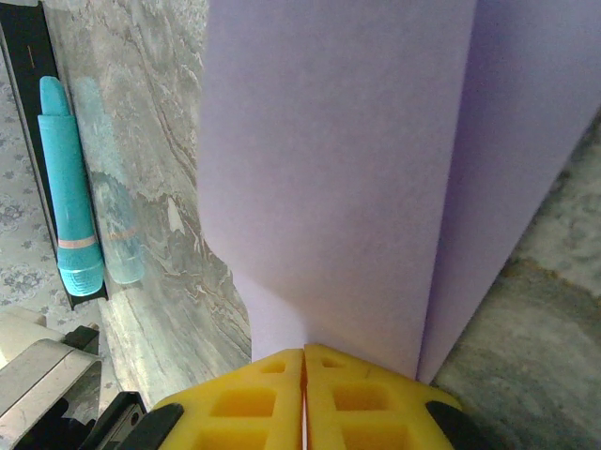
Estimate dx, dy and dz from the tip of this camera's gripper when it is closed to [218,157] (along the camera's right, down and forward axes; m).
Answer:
(-0.027, -0.056, 0.019)

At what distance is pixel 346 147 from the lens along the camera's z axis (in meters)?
0.07

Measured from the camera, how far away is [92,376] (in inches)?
5.43

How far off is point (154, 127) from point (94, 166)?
0.709ft

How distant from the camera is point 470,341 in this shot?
61mm

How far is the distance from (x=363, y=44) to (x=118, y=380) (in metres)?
0.72

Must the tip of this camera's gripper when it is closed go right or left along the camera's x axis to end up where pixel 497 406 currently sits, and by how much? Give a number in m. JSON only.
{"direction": "right", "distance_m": 0.031}

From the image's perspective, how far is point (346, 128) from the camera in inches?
2.80

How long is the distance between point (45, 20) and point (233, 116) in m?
0.45

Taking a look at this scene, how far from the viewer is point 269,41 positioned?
3.29 inches

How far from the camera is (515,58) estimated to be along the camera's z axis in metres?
0.05

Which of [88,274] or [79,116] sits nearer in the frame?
[79,116]

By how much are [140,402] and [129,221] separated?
128 mm

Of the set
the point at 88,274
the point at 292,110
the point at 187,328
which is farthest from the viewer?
the point at 88,274

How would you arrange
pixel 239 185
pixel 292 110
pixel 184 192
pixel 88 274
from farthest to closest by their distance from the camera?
pixel 88 274, pixel 184 192, pixel 239 185, pixel 292 110

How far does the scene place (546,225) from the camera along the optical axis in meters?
0.05

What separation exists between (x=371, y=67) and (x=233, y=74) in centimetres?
4.7

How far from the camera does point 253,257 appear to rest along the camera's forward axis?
0.11 meters

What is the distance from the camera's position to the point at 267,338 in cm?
11.6

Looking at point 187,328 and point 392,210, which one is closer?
point 392,210

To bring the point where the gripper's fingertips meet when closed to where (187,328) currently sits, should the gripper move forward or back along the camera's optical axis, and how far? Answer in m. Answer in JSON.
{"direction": "forward", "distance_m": 0.108}

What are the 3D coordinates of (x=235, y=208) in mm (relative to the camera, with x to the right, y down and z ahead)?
(-20, -5, 110)

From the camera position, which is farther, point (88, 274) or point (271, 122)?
point (88, 274)

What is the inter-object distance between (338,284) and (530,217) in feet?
0.14

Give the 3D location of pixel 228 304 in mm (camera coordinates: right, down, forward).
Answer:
(-29, 31, 145)

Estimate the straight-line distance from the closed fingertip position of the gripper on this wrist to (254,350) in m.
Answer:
0.04

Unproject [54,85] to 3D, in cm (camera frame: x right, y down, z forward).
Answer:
(-24.1, -13.7, 35.4)
